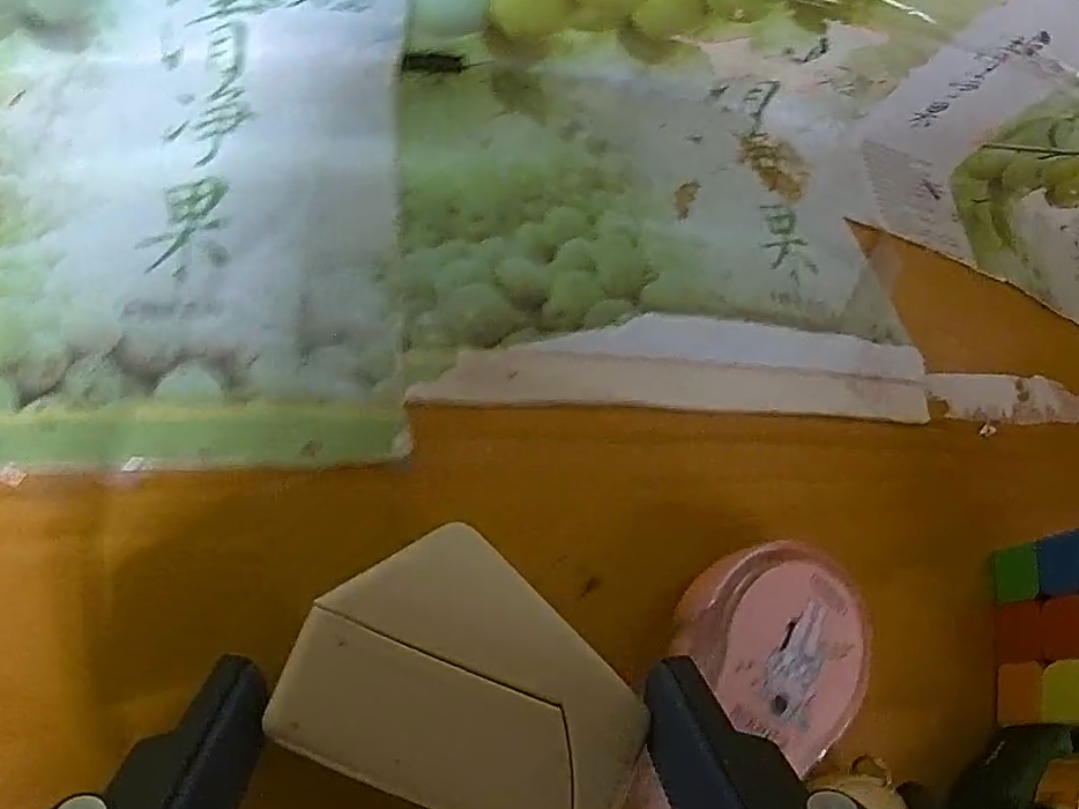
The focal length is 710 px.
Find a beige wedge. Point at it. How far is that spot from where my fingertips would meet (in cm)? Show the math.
Where the fingertips would meet: pixel (448, 672), depth ~ 13.1 cm
Beige wedge: pixel (453, 714), depth ~ 10.6 cm
Forward = object depth - fingertip depth = 10.6 - 13.1 = -2.5 cm
Right of the fingertips ~ 0.1 cm
Down from the fingertips ~ 0.0 cm
Straight-line distance = sqrt(forward**2 + right**2 + down**2) = sqrt((-2.5)**2 + 0.1**2 + 0.0**2) = 2.5 cm
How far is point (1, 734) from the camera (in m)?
0.109
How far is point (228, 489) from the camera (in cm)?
13.0
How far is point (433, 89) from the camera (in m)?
0.160
